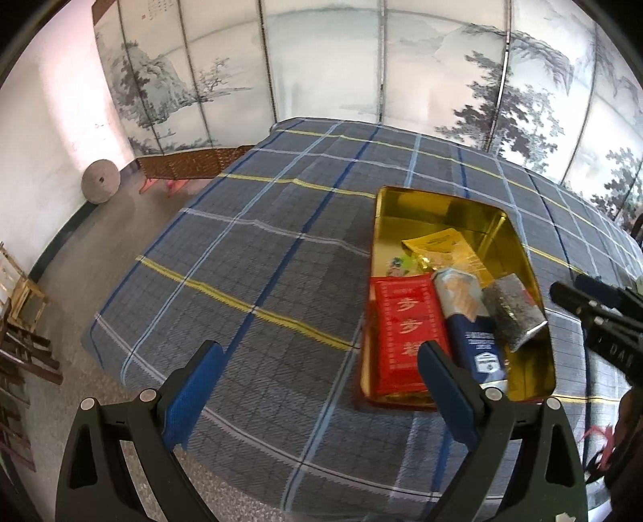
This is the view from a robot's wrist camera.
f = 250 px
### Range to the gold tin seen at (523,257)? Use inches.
The gold tin seen at (523,257) sits about 8.0 in away.

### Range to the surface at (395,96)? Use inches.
The surface at (395,96) sits about 31.8 in away.

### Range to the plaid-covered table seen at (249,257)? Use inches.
The plaid-covered table seen at (249,257) sits about 11.0 in away.

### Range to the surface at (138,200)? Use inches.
The surface at (138,200) sits about 64.5 in away.

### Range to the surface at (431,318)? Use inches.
The surface at (431,318) sits about 7.0 in away.

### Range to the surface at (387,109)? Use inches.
The surface at (387,109) sits about 34.3 in away.

